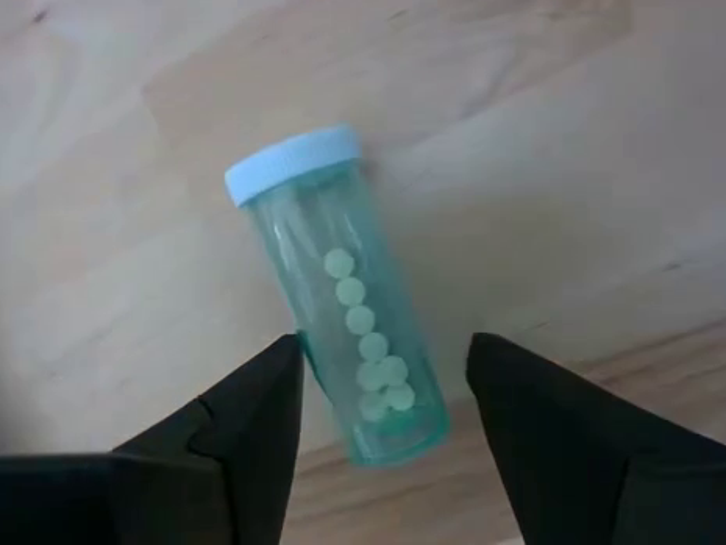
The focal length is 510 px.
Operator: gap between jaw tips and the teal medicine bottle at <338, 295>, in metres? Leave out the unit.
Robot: 0.020
